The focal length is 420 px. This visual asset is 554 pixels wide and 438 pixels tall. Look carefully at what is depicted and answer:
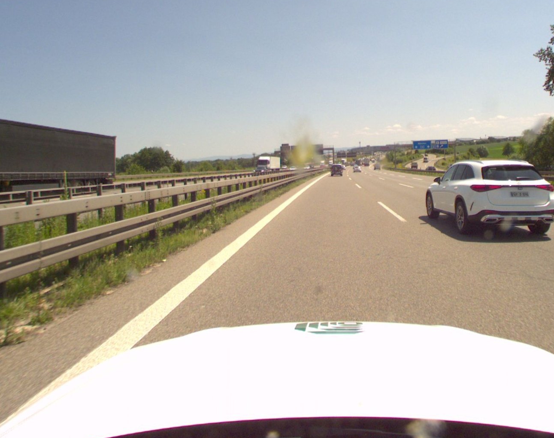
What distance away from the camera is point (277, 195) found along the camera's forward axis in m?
22.3

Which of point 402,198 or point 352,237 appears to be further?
point 402,198

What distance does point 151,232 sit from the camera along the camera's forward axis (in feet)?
29.9

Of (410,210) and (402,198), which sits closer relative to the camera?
(410,210)

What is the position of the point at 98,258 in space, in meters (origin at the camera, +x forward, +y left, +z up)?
(7.21, 2.81, -0.59)

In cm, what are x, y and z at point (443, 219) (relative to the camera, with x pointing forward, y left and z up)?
(1029, -429, -2)

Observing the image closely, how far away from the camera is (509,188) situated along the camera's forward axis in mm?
6889

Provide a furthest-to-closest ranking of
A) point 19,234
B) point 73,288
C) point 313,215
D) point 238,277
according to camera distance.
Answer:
point 313,215 → point 19,234 → point 238,277 → point 73,288

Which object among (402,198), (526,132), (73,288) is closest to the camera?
(73,288)

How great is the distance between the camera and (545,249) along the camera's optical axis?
7.14 m

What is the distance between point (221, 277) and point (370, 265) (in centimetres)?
225

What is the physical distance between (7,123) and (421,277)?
22.5 metres

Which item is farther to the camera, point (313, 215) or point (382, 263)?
point (313, 215)

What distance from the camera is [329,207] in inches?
620

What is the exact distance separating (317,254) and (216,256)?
176 cm

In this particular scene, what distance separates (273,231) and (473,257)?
4.75 metres

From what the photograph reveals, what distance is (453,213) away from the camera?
30.9ft

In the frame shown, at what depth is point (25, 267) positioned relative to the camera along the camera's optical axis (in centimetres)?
489

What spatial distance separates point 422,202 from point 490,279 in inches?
474

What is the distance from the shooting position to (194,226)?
34.9ft

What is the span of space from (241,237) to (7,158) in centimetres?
1753

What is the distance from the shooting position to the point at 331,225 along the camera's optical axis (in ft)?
36.0

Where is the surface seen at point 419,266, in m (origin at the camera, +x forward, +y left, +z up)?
(6.29, -2.22, -0.71)
